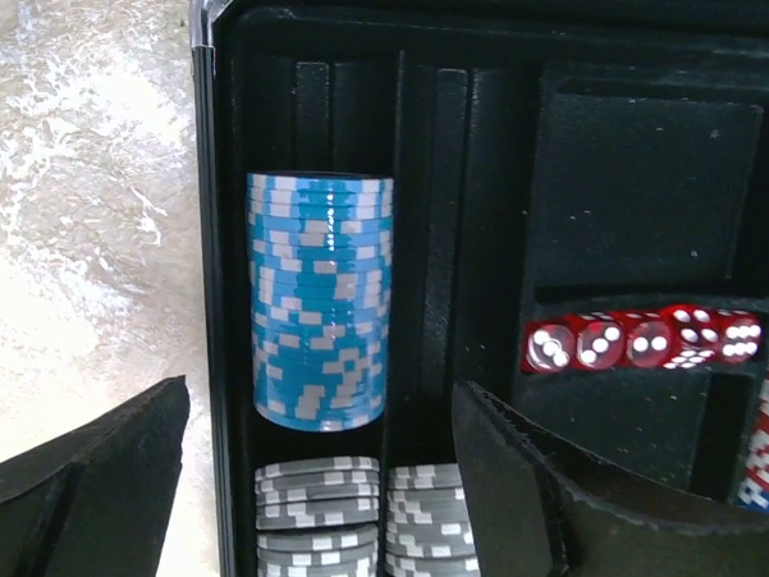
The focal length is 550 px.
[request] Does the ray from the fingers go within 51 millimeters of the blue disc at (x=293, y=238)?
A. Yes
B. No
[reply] A
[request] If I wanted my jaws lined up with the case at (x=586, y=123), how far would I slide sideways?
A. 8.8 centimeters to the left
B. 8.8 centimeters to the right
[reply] B
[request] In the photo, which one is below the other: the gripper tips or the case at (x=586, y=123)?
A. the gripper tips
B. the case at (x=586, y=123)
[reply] A
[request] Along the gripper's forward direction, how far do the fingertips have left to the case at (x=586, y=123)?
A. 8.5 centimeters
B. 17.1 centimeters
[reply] A
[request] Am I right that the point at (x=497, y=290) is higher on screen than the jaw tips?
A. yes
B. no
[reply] A
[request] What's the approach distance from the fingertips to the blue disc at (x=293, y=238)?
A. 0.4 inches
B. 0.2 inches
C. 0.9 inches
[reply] C
